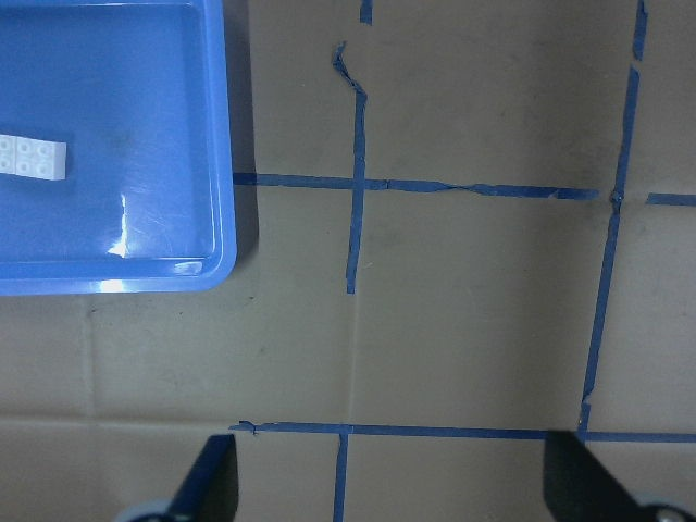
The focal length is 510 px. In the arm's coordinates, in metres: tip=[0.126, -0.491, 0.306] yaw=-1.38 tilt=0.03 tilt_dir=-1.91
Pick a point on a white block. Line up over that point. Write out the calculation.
White block: pixel (29, 158)
Going straight down, the gripper lands at: (354, 280)
Gap right in the picture ≈ -0.272 m
Gap up in the picture ≈ 0.117 m
Picture right, in the arm's axes = (cos(yaw), sin(yaw)) = (cos(-1.38), sin(-1.38)) = (0.190, -0.982)
Picture up, in the arm's axes = (-sin(yaw), cos(yaw)) = (0.982, 0.190)
Move = gap right × picture right + gap up × picture up = -0.272 × (0.190, -0.982) + 0.117 × (0.982, 0.190) = (0.063, 0.289) m
Goal = tip + move = (0.126, -0.491) + (0.063, 0.289) = (0.189, -0.202) m
Distance to move = √(0.063² + 0.289²) = 0.296 m
Lined up before moving (within 0.02 m)? 0.296 ≥ 0.02, so no
